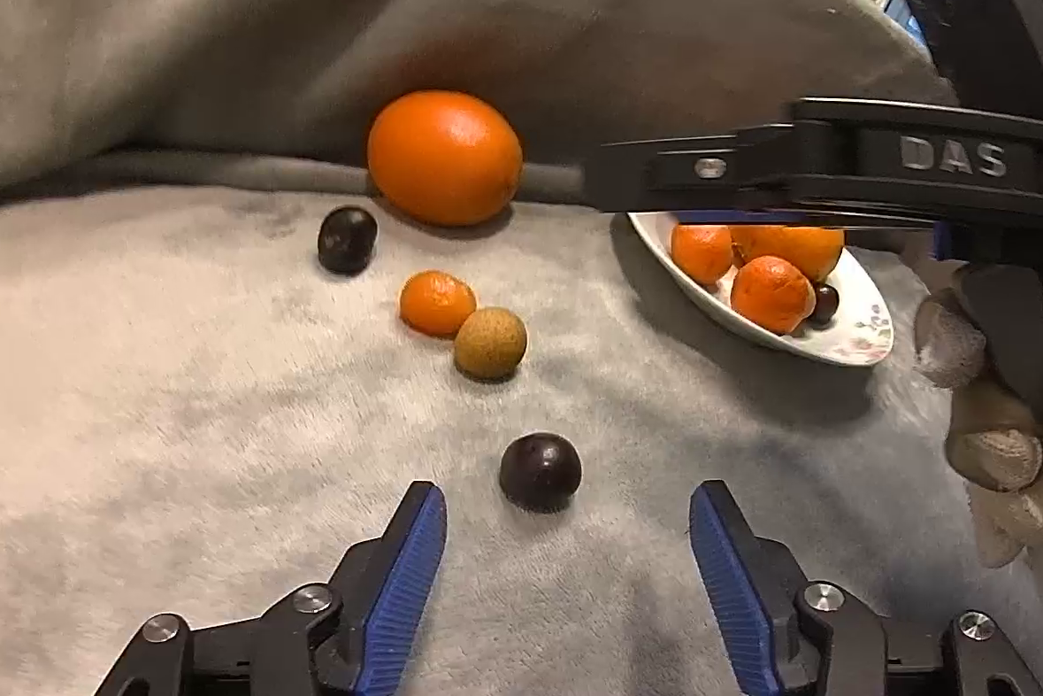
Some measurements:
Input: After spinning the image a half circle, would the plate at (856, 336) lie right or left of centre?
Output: left
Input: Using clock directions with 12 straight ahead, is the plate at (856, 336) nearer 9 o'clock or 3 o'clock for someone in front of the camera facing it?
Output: 9 o'clock
